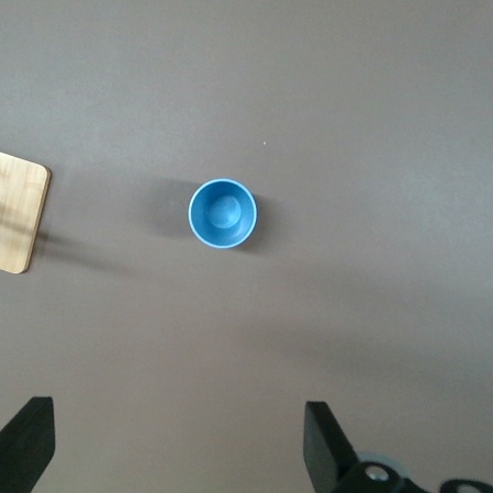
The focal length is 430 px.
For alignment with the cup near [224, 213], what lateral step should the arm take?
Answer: right: 3.4 centimetres
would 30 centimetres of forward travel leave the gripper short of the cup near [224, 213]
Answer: yes
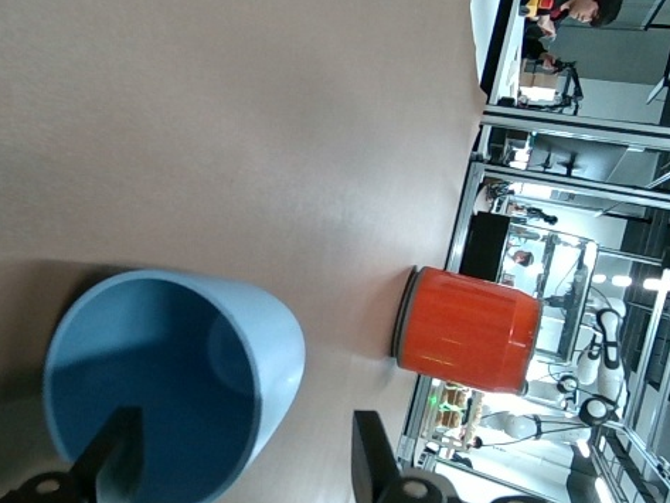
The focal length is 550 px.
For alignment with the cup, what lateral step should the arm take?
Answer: left: 3.9 centimetres
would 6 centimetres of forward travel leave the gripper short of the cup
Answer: yes
